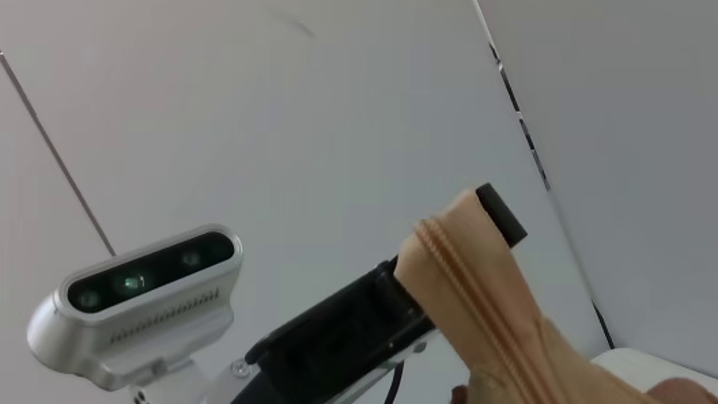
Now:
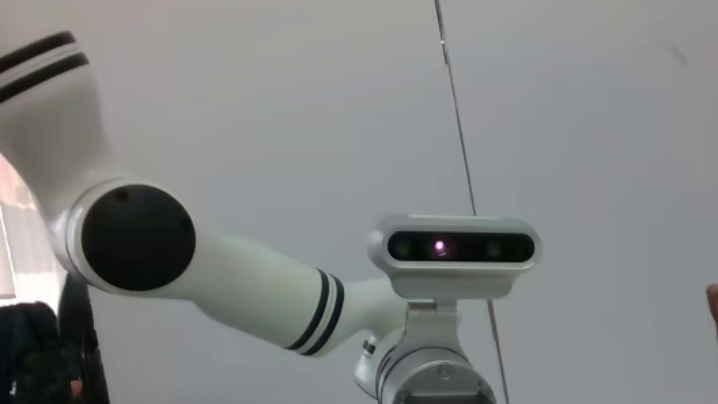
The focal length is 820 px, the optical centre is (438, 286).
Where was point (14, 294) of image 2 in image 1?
out of view
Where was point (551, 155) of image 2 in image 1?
[198, 178]
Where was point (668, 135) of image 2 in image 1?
[322, 122]
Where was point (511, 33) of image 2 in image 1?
[103, 48]
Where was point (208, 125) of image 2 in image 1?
out of view
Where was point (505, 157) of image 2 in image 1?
[144, 194]
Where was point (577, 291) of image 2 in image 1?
[274, 314]
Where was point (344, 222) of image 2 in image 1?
out of view
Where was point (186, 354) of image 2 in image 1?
out of view
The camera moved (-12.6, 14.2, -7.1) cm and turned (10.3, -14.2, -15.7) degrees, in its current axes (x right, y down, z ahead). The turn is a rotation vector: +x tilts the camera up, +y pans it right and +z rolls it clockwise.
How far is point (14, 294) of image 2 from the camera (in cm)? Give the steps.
Same point in image 1: out of view, so can't triangulate
Depth by eye ≈ 300.0 cm
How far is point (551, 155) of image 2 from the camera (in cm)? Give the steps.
Same point in image 1: (198, 178)
Lens distortion: small
Corrected for the turn = (198, 178) rotated by (-10.3, 14.2, 15.7) degrees = (424, 295)
Disparity in y = 295 - 155 = 140 px
Pixels from centre = 295 - 286 = 9 px
Depth = (focal length * move down - pixels from centre * move ahead) / disparity = (820 * 14.2 - 9 * (-7.1)) / 140 = (11644 - (-63.9)) / 140 = 11707.9 / 140 = 83.6 cm
